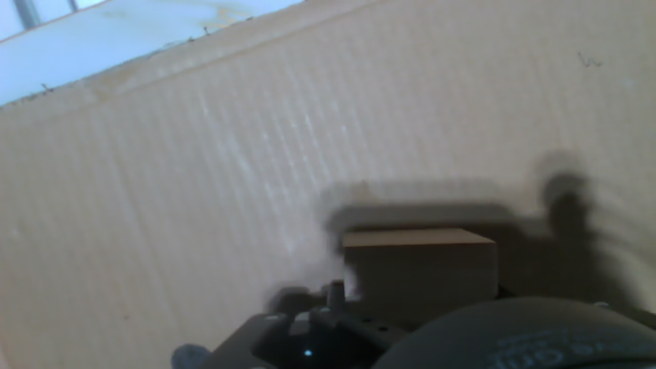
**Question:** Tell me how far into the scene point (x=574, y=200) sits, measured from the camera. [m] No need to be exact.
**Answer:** 0.25 meters

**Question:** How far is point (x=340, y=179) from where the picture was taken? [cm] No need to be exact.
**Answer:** 24 centimeters

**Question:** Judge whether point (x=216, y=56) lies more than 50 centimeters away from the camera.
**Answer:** no

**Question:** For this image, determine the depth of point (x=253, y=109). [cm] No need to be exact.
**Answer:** 24 centimeters

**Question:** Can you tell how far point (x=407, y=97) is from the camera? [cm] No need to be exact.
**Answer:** 24 centimeters

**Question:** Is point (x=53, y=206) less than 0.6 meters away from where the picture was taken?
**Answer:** yes

